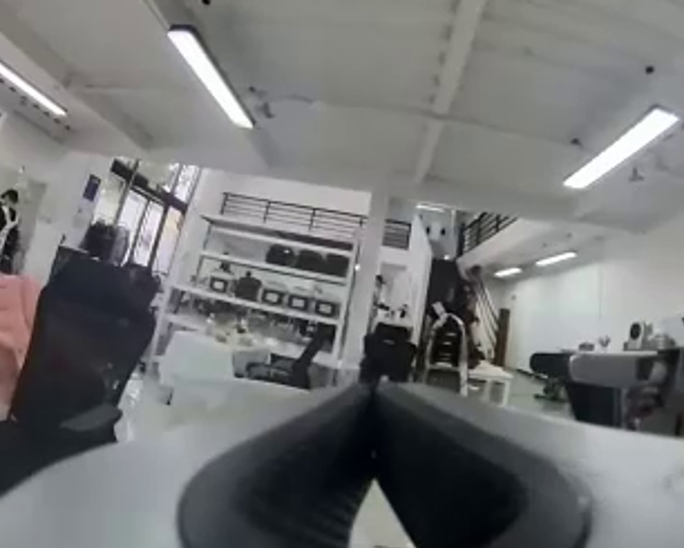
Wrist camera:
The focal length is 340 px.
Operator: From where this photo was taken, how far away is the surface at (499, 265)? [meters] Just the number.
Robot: 5.31
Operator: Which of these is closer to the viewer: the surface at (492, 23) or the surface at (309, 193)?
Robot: surface at (492, 23)
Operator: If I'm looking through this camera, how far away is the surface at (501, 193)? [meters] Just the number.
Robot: 3.79
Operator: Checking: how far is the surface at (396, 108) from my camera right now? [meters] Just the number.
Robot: 2.57
